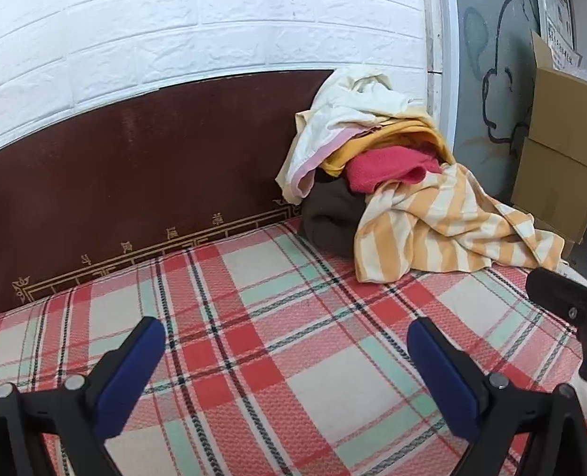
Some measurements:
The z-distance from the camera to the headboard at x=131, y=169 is 35 cm.
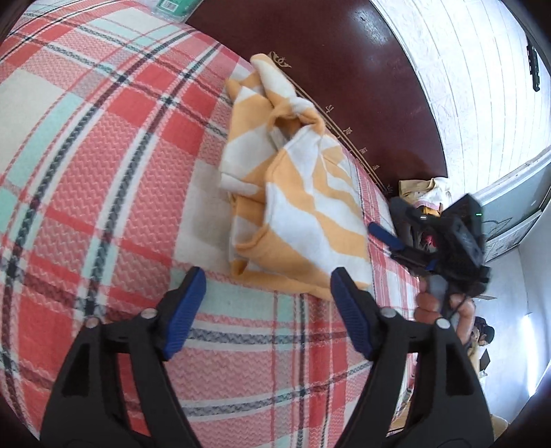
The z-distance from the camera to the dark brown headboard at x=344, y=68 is 32 cm.
